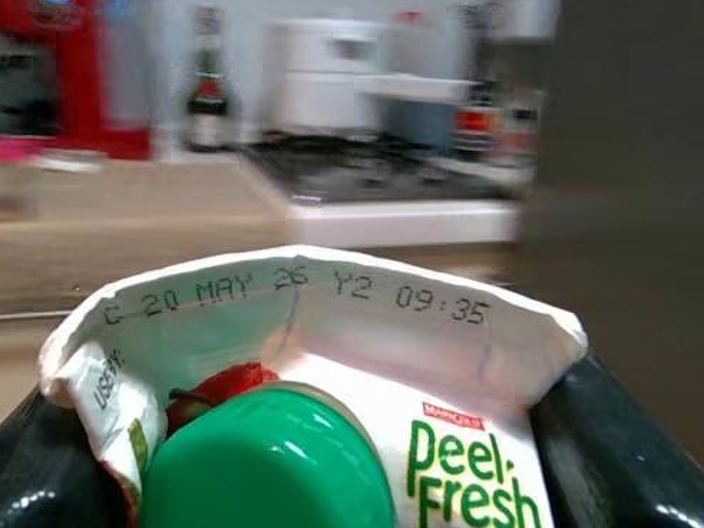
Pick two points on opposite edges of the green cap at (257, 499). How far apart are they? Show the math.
Physical size ≈ 2.8 cm
Opposite edges: (144, 499), (392, 499)
Apparent size = 392 − 144 = 248 px
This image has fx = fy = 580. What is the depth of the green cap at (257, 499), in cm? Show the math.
Distance from the camera = focal length × physical size / apparent size = 580 × 2.8 / 248 = 6.5 cm
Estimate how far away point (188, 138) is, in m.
1.027
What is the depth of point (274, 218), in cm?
60.2
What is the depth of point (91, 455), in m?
0.064
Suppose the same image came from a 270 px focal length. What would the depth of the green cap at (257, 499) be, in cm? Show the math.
Distance from the camera = focal length × physical size / apparent size = 270 × 2.8 / 248 = 3.0 cm
